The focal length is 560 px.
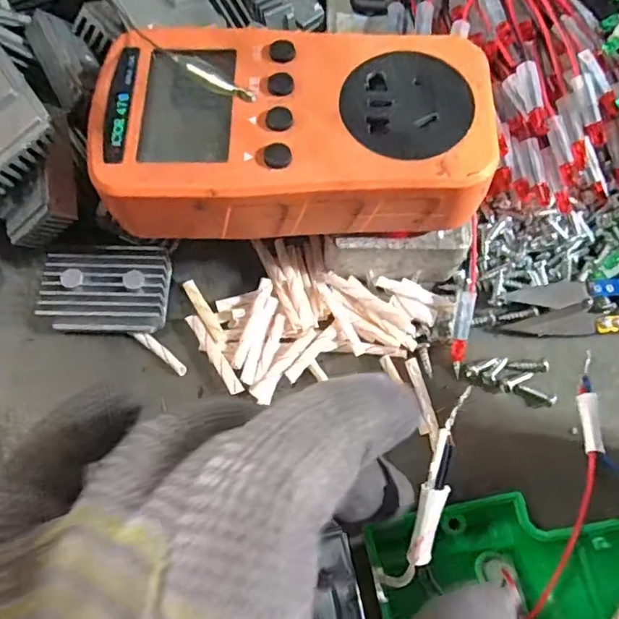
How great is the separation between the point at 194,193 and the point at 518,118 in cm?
12.9

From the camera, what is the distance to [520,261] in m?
0.23

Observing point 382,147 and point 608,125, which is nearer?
point 382,147

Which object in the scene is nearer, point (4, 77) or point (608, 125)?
point (4, 77)

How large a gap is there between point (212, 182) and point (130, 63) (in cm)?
5.5

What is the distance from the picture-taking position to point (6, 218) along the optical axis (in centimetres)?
20.7

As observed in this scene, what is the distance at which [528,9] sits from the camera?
0.22m

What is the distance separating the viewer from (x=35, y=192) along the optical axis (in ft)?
0.64

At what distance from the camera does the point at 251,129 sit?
174 mm

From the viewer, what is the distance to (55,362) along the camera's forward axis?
0.704 ft

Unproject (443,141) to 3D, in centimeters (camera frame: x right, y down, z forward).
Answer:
(4.1, -5.2, 17.2)

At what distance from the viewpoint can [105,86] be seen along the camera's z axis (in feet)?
0.60

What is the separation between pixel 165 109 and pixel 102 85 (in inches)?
0.91

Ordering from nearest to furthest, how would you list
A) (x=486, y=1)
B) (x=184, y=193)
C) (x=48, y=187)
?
(x=184, y=193), (x=48, y=187), (x=486, y=1)

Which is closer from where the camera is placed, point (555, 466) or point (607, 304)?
point (555, 466)

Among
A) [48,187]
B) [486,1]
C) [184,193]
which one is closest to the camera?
[184,193]

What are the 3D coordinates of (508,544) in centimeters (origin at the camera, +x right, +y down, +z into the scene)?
(6.5, 7.7, 18.3)

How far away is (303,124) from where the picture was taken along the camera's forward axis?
0.17 meters

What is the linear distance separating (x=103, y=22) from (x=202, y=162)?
0.10 metres

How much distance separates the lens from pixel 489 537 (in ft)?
0.60

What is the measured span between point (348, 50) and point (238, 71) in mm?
37

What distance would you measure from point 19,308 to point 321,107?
0.14m

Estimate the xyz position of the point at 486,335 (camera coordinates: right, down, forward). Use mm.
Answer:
(70, 11, 222)
